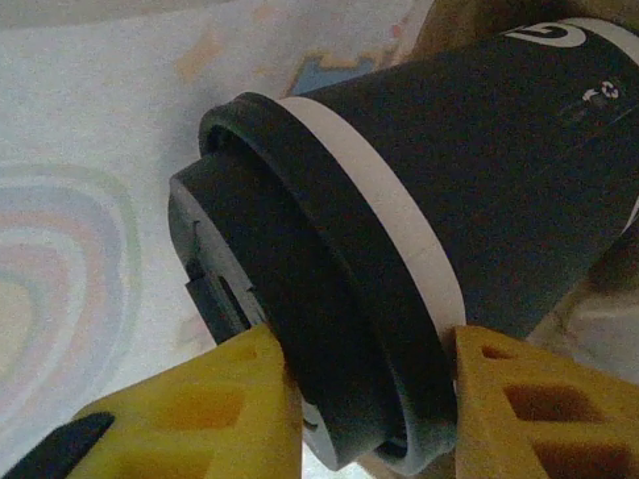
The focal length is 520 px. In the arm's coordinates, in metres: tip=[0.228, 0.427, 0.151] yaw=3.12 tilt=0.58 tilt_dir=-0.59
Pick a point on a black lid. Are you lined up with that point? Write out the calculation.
Black lid: at (282, 283)
Where the gripper would land: (375, 360)
Gap right in the picture ~ -0.010 m
Gap up in the picture ~ 0.017 m
Picture right, in the arm's axes = (cos(yaw), sin(yaw)) = (cos(3.12), sin(3.12)) = (-1.000, 0.022)
Picture up, in the arm's axes = (-sin(yaw), cos(yaw)) = (-0.022, -1.000)
Move = gap right * picture right + gap up * picture up = -0.010 * (-1.000, 0.022) + 0.017 * (-0.022, -1.000) = (0.010, -0.017) m
Goal = tip + move = (0.228, 0.427) + (0.010, -0.017) = (0.238, 0.410) m
Length of the move = sqrt(0.010**2 + (-0.017)**2) = 0.01972 m
Lined up (within 0.02 m)? 0.01972 < 0.02, so yes
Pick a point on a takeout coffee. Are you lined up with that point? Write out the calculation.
Takeout coffee: at (478, 178)
Where the gripper would land: (375, 360)
Gap right in the picture ~ 0.011 m
Gap up in the picture ~ 0.030 m
Picture right, in the arm's axes = (cos(yaw), sin(yaw)) = (cos(3.12), sin(3.12)) = (-1.000, 0.022)
Picture up, in the arm's axes = (-sin(yaw), cos(yaw)) = (-0.022, -1.000)
Move = gap right * picture right + gap up * picture up = 0.011 * (-1.000, 0.022) + 0.030 * (-0.022, -1.000) = (-0.012, -0.030) m
Goal = tip + move = (0.228, 0.427) + (-0.012, -0.030) = (0.216, 0.397) m
Length of the move = sqrt((-0.012)**2 + (-0.030)**2) = 0.032 m
Lined up (within 0.02 m)? 0.032 >= 0.02, so no
